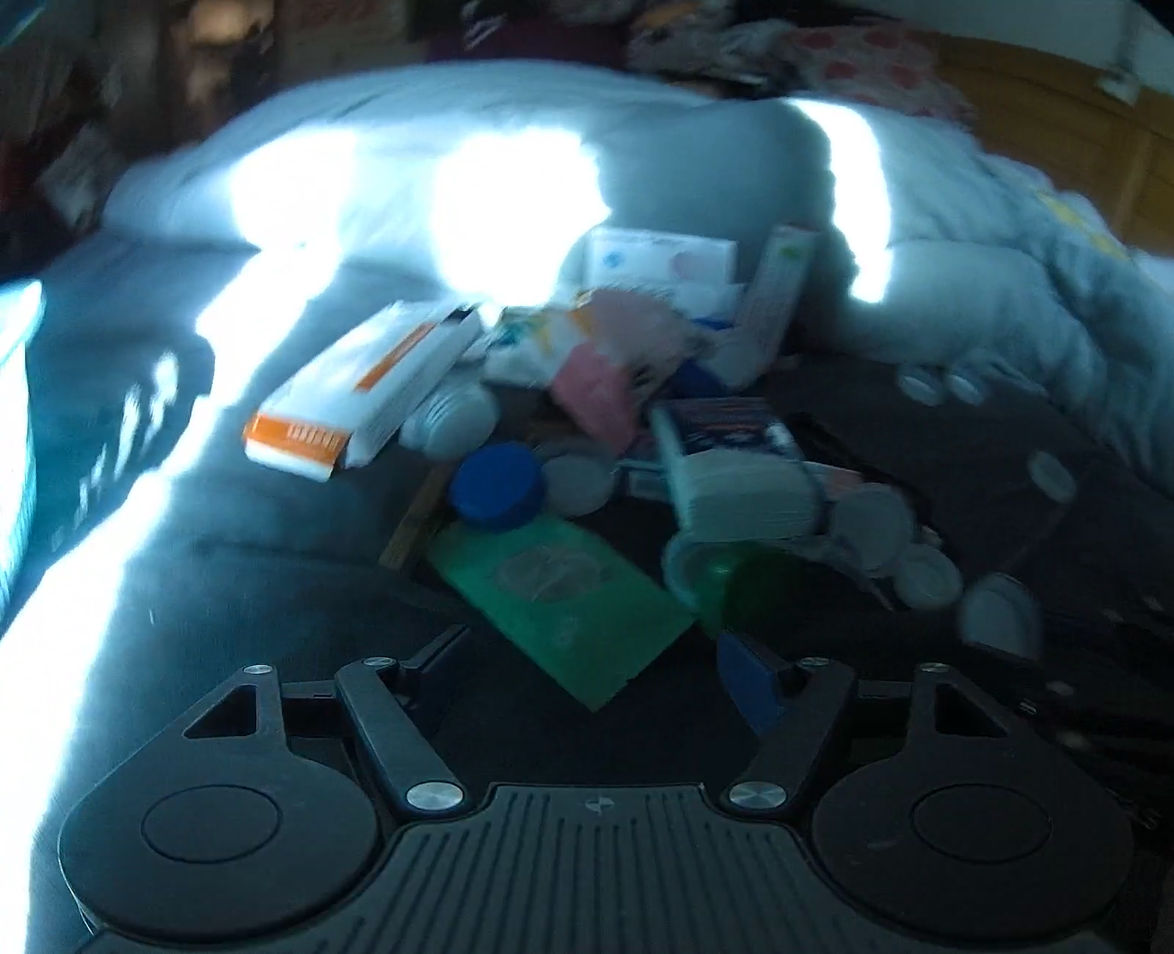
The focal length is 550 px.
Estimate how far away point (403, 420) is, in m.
0.241
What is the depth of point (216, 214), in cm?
44.3
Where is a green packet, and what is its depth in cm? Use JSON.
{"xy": [566, 610], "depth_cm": 18.5}
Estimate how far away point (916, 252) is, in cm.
35.1
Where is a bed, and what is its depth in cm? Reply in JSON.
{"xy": [221, 588], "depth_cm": 17.0}
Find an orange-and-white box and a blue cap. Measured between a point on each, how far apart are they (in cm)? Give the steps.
Orange-and-white box: at (353, 397), depth ~ 23.2 cm
Blue cap: at (497, 486), depth ~ 21.2 cm
Gap across the image ~ 8.5 cm
Depth gap = 23.2 - 21.2 = 2.0 cm
Total distance = sqrt(gap across the image**2 + depth gap**2) = sqrt(8.5**2 + 2.0**2) = 8.7 cm
